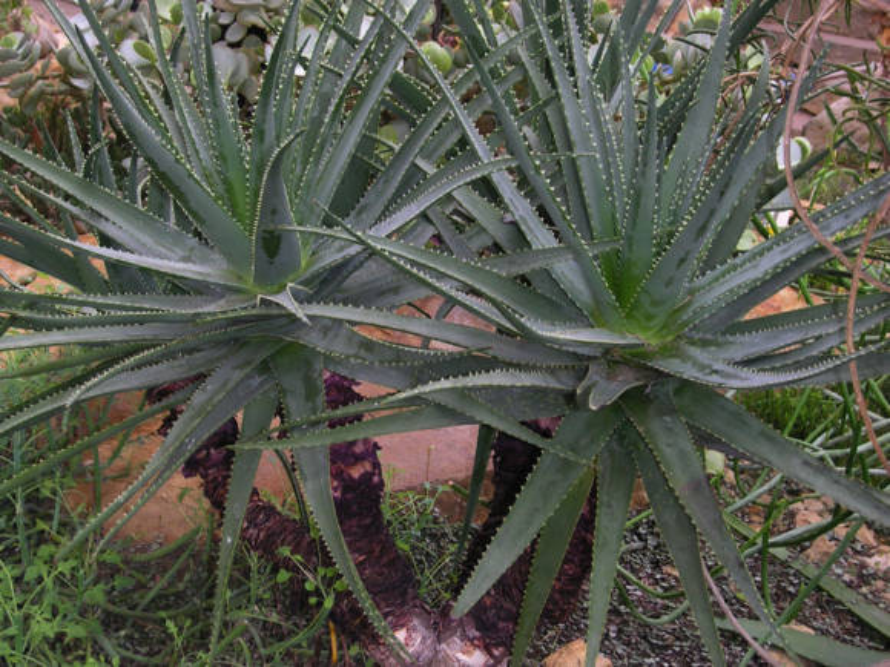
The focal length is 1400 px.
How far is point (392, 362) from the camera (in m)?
1.866
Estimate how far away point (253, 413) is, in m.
1.979
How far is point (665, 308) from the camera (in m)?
1.808
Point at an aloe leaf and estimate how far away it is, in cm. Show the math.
Position in the image: (318, 474)
Endpoints: (284, 348), (398, 655)
Span in the image = sqrt((398 - 284)**2 + (655 - 348)**2) = 327 px
Physical span ~ 45.0 cm
Distance = focal length * physical span / span in the image = 1400 * 45.0 / 327 = 192.7 cm
